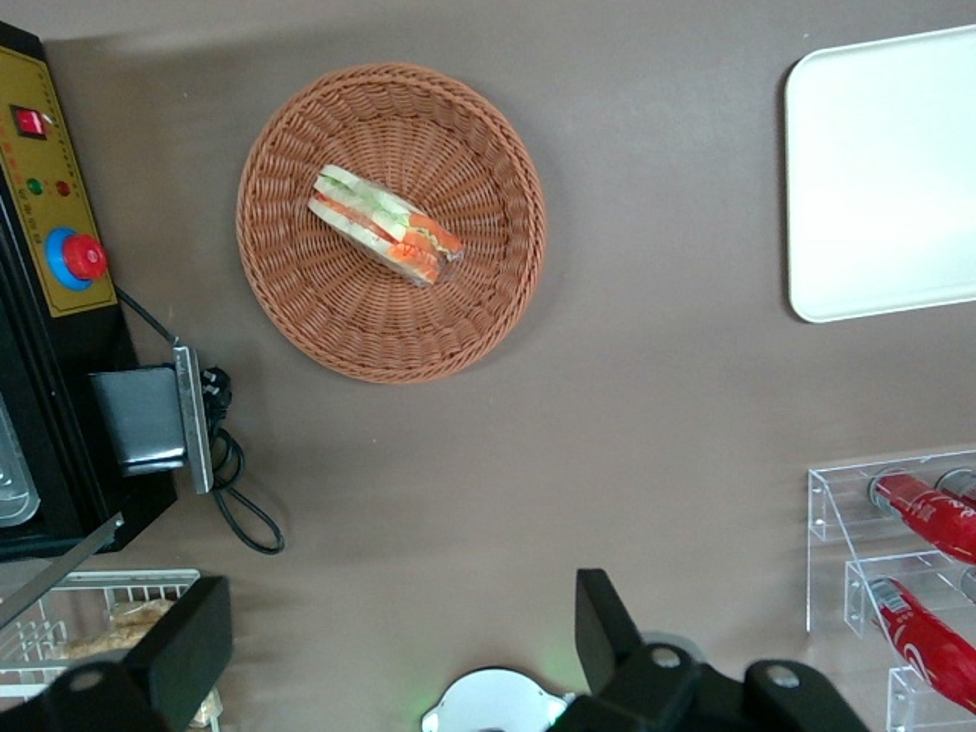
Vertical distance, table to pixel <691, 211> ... 0.0cm
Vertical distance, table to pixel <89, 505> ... 13.7cm
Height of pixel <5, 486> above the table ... 15.3cm
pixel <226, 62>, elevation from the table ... 0.0cm
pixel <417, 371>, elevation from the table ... 5.3cm
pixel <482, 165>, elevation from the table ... 1.6cm
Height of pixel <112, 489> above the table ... 10.4cm
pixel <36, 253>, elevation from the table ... 10.7cm
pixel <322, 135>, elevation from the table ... 2.0cm
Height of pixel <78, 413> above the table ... 11.6cm
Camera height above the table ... 62.9cm
